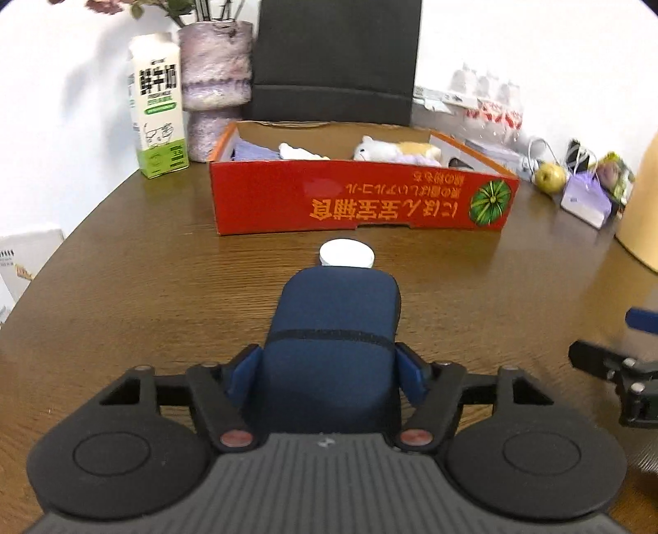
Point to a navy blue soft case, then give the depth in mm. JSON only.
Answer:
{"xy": [333, 328], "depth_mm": 134}

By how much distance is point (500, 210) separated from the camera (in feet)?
1.012

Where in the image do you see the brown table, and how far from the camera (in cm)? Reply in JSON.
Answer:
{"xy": [144, 287], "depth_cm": 20.8}

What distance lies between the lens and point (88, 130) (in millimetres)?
459

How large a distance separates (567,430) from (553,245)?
37.1 cm

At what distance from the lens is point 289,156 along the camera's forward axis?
322 mm

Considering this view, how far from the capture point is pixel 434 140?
45.3 centimetres

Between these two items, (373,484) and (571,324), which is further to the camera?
(571,324)

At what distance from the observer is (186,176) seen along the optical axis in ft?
1.327

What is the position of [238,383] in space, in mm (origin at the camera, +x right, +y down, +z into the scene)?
(-32, 40, 103)

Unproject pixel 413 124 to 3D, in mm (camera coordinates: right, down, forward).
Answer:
(150, -259, 472)

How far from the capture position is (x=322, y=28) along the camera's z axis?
0.353m

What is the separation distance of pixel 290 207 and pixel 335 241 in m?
0.055

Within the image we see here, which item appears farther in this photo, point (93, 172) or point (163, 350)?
point (93, 172)

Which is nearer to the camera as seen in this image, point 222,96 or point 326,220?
point 326,220

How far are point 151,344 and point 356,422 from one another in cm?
13.8

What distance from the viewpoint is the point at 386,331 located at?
0.437 feet

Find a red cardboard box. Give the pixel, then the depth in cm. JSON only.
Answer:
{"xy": [362, 201], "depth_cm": 27.3}

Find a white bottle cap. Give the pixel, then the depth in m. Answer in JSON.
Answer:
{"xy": [346, 254], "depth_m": 0.229}

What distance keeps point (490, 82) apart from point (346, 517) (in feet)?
2.366

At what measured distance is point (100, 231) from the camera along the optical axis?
0.895 feet
